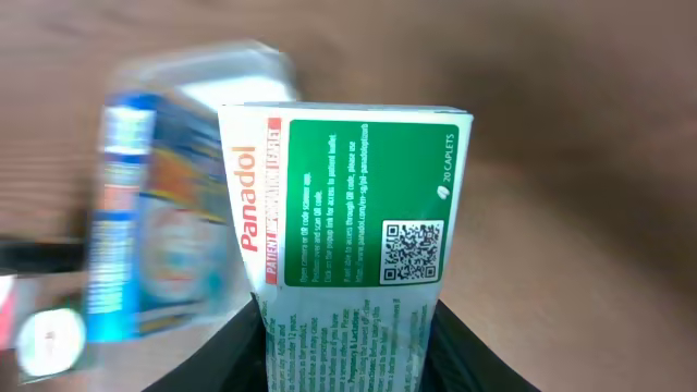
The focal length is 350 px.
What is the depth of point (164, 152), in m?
0.248
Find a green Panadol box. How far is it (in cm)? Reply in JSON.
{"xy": [349, 196], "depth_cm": 7.0}
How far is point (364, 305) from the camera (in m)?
0.075
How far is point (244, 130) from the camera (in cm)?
6.7
